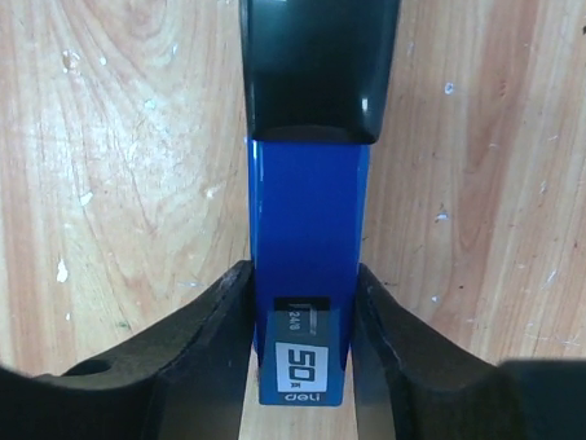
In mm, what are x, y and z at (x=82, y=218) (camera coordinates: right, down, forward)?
(-63, -1, 154)

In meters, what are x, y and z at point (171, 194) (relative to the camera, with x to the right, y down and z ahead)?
(-0.036, -0.008, 0.152)

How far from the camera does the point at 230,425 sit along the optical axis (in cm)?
11.7

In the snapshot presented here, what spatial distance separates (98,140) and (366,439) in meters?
0.106

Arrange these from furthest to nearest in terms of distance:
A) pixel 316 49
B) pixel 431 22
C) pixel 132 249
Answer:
pixel 132 249
pixel 431 22
pixel 316 49

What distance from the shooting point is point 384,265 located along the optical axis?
0.163 m

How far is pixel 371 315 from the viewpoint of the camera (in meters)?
0.103

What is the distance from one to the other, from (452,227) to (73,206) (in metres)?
0.116

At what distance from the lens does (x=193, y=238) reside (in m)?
0.157

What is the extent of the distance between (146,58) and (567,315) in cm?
16.0

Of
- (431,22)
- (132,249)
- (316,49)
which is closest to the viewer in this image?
(316,49)

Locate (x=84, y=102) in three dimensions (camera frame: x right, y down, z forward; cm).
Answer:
(-5.8, -3.3, 14.2)

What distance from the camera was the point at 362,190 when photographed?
0.374 ft

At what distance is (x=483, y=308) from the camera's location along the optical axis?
17.0 cm

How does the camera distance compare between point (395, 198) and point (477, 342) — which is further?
point (477, 342)

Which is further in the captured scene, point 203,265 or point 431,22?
point 203,265

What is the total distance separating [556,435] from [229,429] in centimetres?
9.6

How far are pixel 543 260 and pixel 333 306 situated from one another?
8.4cm

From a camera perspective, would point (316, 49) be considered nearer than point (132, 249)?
Yes

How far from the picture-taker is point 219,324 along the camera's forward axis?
0.101 m

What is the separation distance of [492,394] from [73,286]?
150 millimetres

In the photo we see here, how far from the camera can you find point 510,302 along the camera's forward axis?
0.169 m

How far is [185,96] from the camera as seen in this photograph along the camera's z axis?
5.59 inches
